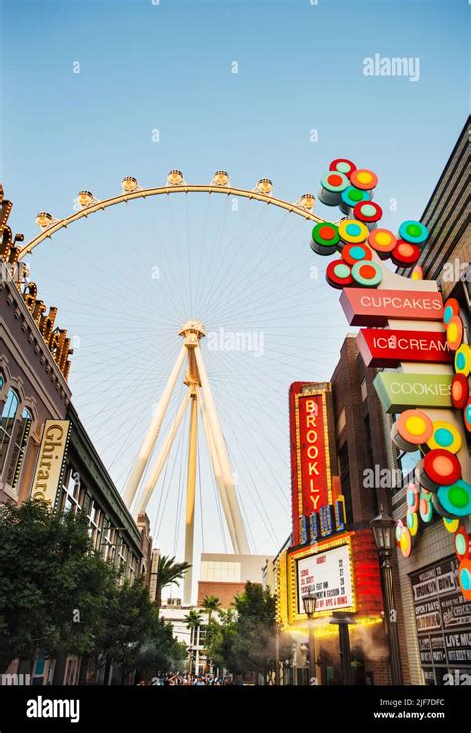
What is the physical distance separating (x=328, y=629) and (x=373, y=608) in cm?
522

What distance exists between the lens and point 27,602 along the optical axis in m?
15.5

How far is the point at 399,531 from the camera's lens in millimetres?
19656

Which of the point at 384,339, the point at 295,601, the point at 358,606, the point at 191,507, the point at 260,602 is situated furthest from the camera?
the point at 191,507

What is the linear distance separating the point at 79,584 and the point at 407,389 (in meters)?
12.0

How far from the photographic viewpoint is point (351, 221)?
18.1 meters

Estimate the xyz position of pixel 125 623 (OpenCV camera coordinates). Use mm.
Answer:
(-6778, 15855, 33938)

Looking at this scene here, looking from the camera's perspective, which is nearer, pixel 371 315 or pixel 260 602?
pixel 371 315

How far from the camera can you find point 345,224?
18.0 m

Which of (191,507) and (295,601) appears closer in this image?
(295,601)

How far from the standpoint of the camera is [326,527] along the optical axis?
2677 centimetres

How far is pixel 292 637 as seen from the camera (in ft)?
136

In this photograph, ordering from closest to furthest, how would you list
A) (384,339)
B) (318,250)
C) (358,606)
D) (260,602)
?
1. (384,339)
2. (318,250)
3. (358,606)
4. (260,602)

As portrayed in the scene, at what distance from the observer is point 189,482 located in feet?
216

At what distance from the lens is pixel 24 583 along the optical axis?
1596 centimetres

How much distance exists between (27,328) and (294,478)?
56.8ft

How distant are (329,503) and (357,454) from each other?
343 centimetres

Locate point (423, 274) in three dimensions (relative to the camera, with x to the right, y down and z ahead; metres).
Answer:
(6.01, -2.93, 17.55)

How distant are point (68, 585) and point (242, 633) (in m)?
39.6

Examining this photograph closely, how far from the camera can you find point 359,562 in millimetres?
24234

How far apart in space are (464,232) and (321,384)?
19.3 metres

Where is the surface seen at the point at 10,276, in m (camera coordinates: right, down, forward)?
(-7.83, -3.13, 19.12)

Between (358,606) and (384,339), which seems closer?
(384,339)
